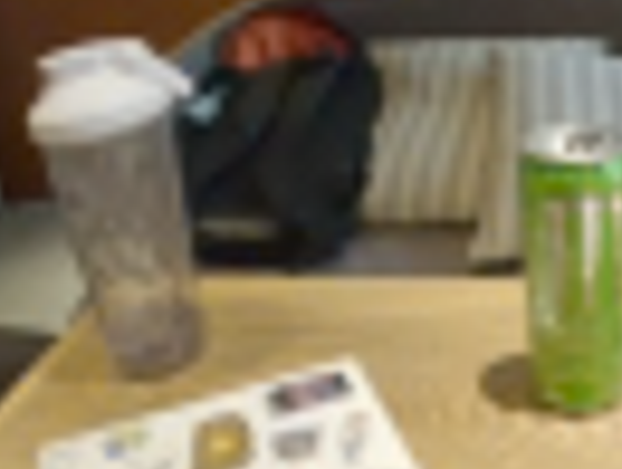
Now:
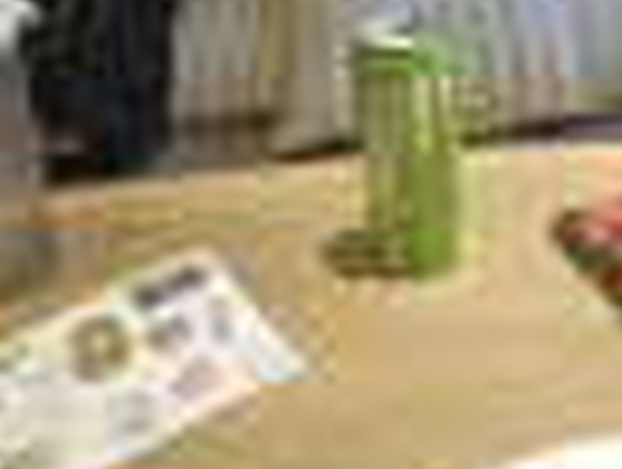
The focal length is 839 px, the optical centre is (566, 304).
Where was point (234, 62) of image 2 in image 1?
[434, 165]
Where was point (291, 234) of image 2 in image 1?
[449, 353]
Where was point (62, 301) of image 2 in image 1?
[197, 390]
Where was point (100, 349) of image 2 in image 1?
[222, 448]
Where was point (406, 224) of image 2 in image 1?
[568, 356]
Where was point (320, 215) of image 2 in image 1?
[482, 336]
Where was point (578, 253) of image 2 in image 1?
out of view
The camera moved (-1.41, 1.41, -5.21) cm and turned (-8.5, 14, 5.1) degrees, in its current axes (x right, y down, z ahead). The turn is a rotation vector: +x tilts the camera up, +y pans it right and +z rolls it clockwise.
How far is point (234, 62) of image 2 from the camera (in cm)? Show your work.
In image 1: (434, 165)
Lens distortion: too large to triangulate
Estimated depth ≈ 119.9 cm
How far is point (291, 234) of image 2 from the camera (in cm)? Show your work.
In image 1: (449, 353)
Lens distortion: too large to triangulate
Estimated depth ≈ 54.4 cm
